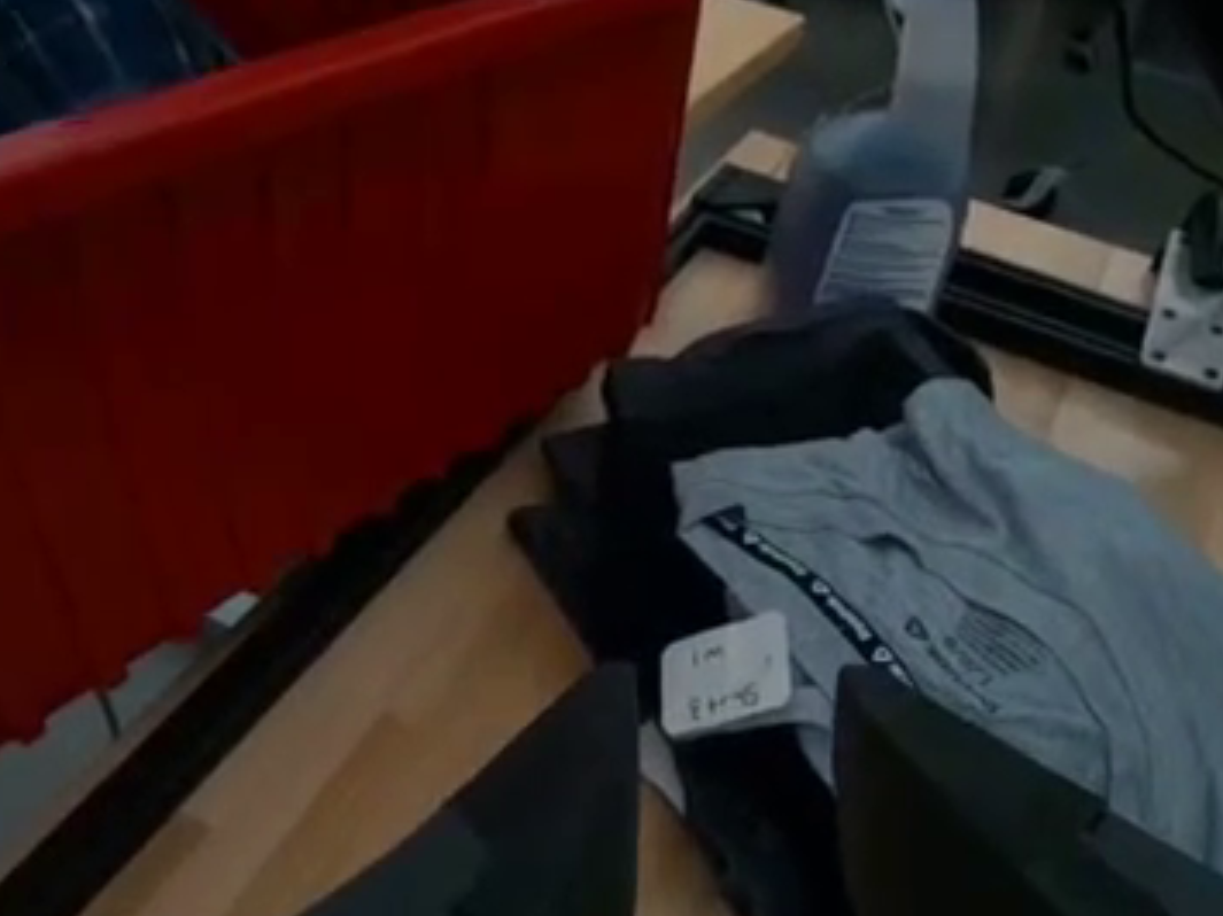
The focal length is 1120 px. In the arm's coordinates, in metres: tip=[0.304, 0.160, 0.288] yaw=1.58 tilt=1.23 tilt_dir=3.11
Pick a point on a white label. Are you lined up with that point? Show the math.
White label: at (725, 669)
Where the gripper would land if lowered straight down: below the image
Gap right in the image ≈ 0.037 m
Gap up in the image ≈ 0.189 m
Image right, in the arm's axes = (cos(yaw), sin(yaw)) = (cos(1.58), sin(1.58)) = (-0.009, 1.000)
Image up, in the arm's axes = (-sin(yaw), cos(yaw)) = (-1.000, -0.009)
Move = gap right × image right + gap up × image up = 0.037 × (-0.009, 1.000) + 0.189 × (-1.000, -0.009) = (-0.189, 0.035) m
Target = tip + move = (0.304, 0.160) + (-0.189, 0.035) = (0.115, 0.195) m
Length of the move = √((-0.189)² + 0.035²) = 0.192 m
Lined up (within 0.02 m)? 0.192 ≥ 0.02, so no
